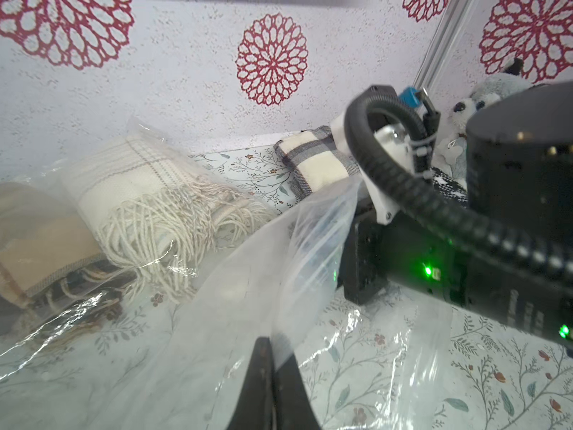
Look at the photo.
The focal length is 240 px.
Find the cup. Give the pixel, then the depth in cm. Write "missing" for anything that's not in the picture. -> missing
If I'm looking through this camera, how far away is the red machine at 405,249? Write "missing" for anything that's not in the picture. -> missing
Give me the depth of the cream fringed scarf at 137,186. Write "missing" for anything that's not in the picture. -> 33.5 cm
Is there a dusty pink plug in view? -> no
